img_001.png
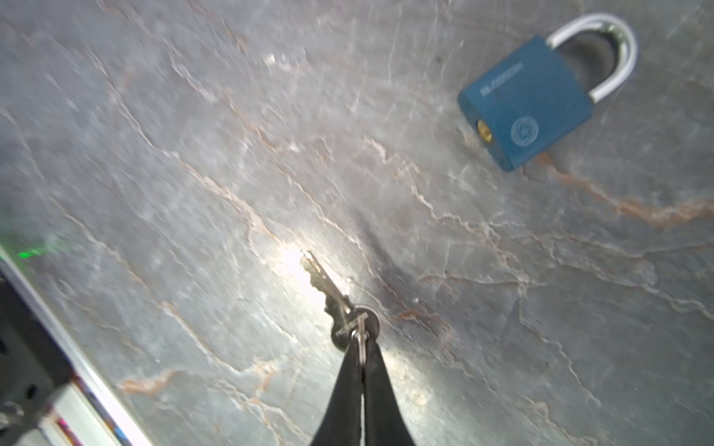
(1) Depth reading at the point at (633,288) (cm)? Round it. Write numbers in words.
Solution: eleven centimetres
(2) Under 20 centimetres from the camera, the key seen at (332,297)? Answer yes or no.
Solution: yes
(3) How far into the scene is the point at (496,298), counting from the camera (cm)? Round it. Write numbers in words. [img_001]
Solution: eleven centimetres
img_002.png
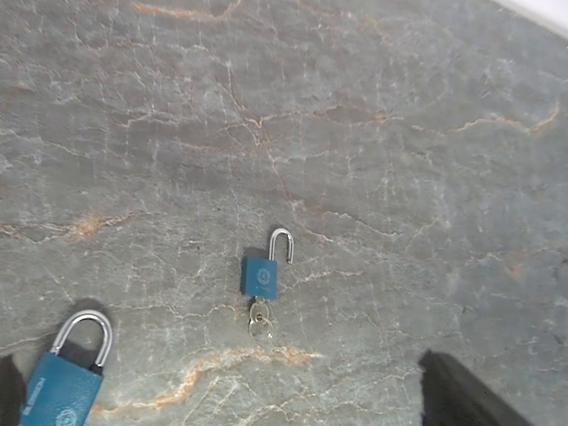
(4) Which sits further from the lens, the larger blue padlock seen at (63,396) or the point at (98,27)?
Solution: the point at (98,27)
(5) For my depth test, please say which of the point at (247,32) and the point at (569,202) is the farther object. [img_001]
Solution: the point at (247,32)
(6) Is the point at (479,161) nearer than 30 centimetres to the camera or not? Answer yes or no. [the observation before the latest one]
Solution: yes
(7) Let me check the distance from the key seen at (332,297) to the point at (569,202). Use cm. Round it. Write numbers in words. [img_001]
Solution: eleven centimetres
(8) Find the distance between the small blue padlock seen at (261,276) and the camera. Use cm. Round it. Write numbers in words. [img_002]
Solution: twenty-nine centimetres
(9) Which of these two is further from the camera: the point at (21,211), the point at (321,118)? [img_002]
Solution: the point at (321,118)
